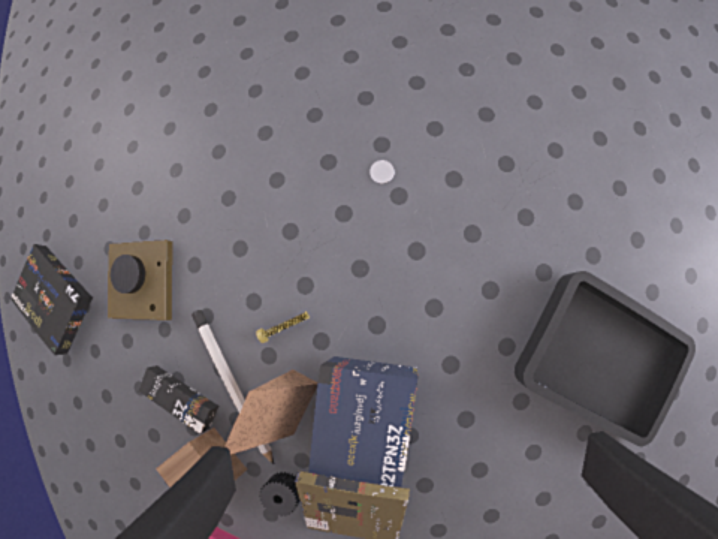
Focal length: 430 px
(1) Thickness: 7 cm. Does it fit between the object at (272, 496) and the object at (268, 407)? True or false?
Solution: False
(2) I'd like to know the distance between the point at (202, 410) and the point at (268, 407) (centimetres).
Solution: 9
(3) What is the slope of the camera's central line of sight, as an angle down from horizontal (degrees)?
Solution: 81
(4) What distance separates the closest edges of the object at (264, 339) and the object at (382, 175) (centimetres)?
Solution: 11
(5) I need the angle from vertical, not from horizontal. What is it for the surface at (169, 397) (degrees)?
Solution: 89
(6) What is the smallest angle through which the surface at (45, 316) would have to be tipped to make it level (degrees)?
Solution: 0
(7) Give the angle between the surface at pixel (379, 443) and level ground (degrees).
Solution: 0
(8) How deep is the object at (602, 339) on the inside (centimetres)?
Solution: 2
